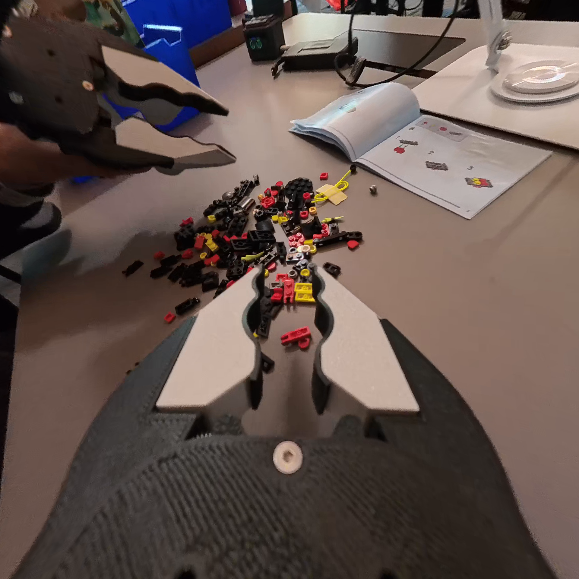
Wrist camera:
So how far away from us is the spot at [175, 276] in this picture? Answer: Approximately 23.9 cm
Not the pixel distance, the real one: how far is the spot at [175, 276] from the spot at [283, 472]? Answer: Approximately 22.5 cm
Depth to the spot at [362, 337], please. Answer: Approximately 8.4 cm
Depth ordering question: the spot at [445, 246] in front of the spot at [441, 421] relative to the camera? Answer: Nope
